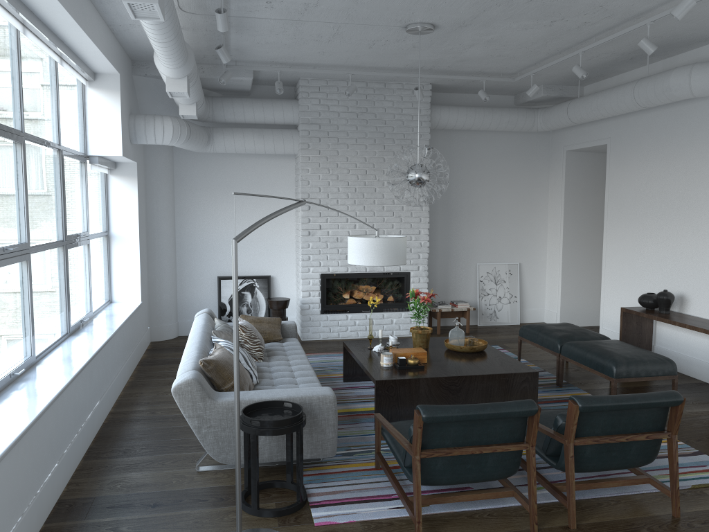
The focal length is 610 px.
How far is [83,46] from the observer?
4829mm

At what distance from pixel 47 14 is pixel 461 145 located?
5.66 meters

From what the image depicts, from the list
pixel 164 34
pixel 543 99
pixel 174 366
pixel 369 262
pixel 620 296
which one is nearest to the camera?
pixel 164 34

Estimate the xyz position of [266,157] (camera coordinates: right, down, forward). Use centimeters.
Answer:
(-114, -141, 799)

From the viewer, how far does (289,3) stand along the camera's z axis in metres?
4.69

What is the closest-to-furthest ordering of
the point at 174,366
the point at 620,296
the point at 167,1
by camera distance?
the point at 167,1 < the point at 174,366 < the point at 620,296

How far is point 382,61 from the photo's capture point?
656 centimetres

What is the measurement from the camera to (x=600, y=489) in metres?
3.65

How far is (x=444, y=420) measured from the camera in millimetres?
3018

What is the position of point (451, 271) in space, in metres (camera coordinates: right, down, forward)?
(1.37, 0.08, 8.63)

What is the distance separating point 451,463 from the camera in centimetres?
317

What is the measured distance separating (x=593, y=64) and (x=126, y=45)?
487cm

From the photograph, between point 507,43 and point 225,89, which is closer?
point 507,43

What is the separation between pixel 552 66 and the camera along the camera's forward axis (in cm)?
680

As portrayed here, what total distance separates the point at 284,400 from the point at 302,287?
397cm

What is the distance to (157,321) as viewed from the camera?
7648 mm

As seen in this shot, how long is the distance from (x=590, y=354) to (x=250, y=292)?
439 centimetres

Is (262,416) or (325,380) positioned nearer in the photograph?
(262,416)

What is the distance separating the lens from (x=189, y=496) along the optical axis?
3.57 metres

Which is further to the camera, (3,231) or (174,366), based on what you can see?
(3,231)

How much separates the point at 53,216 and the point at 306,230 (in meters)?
21.0

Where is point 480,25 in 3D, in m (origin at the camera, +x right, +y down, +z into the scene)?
(1.08, -2.06, 5.25)

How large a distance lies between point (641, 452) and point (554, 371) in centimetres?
294
